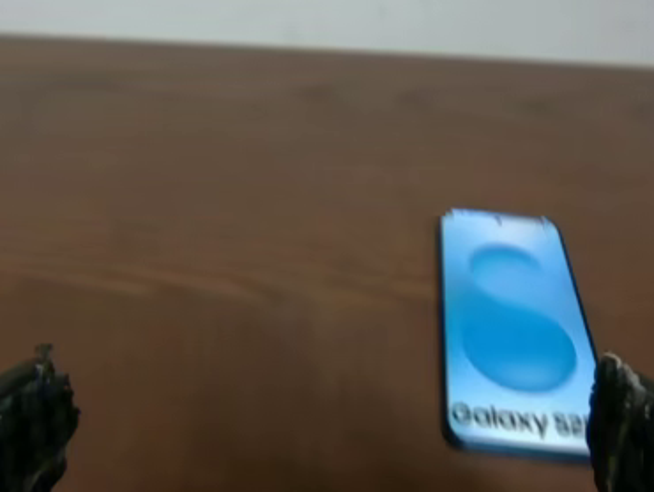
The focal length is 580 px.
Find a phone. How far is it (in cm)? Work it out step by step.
Location: (518, 353)
Endpoints: (442, 336), (589, 332)
Size in pixels = sqrt((589 - 442)^2 + (336 - 332)^2) = 147 px
Actual size: about 7.5 cm
Distance = focal length * actual size / size in pixels = 580 * 7.5 / 147 = 29.6 cm
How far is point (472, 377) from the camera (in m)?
0.265
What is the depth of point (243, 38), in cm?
58.7
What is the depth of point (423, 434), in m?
0.251
